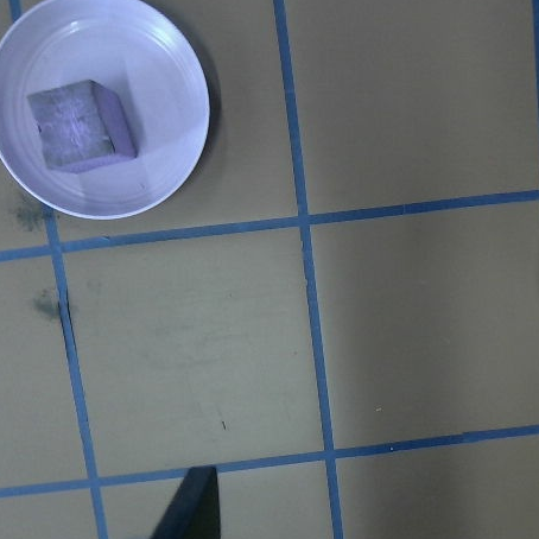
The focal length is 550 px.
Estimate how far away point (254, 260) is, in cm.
53.7
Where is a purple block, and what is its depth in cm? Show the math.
Pixel: (81, 126)
Opposite edges: (40, 137), (122, 114)
Size in pixels = √((122 - 40)² + (137 - 114)²) = 85 px
Actual size ≈ 7.4 cm
Depth = focal length · actual size / size in pixels = 550 · 7.4 / 85 = 47.9 cm
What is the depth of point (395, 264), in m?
0.542
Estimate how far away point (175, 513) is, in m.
0.121
